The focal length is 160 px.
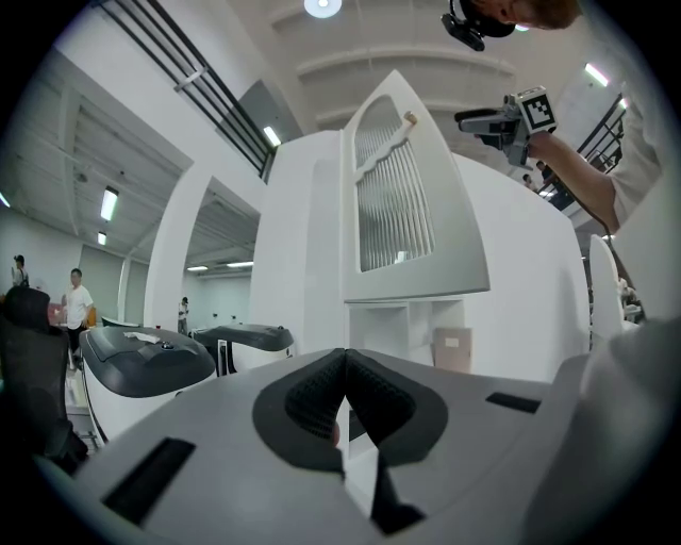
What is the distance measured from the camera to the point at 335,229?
437 mm

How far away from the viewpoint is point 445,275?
0.195 metres

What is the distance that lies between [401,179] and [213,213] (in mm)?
2838

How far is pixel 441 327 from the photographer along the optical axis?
96.3cm

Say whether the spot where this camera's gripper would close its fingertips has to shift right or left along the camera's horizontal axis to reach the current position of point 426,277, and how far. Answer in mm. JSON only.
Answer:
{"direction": "right", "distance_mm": 113}

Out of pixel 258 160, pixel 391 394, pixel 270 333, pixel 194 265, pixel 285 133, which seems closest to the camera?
pixel 391 394

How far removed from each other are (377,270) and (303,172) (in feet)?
6.641

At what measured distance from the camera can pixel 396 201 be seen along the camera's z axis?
283 millimetres

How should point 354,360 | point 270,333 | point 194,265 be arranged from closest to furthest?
point 354,360, point 270,333, point 194,265

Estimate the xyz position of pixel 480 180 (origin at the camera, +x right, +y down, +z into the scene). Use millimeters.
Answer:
(1427, -929, 1245)

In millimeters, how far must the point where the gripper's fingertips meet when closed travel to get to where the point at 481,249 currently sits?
177

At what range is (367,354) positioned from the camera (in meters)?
0.097

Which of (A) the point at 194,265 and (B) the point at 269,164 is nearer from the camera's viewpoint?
(B) the point at 269,164

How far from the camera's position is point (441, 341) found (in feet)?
3.054

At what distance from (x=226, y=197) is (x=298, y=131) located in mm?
2920

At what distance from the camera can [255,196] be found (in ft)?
5.759

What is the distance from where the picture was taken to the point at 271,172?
2027mm

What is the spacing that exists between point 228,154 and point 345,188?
172.8 centimetres

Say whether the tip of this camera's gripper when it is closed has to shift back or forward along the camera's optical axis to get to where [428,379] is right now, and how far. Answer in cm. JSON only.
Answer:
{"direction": "back", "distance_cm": 4.6}

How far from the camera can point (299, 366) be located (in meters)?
0.082

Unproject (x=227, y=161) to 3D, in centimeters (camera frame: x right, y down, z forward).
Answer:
(-118.9, -111.1, 125.4)

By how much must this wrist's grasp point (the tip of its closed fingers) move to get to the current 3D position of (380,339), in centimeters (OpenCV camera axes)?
(14.2, 22.7, 50.1)

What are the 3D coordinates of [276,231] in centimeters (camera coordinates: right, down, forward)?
(-75.0, -42.6, 170.2)

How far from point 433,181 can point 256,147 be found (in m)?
2.752

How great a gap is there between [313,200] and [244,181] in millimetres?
1540

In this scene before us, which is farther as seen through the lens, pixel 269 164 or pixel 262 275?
pixel 269 164

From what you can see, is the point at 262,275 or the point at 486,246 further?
the point at 262,275
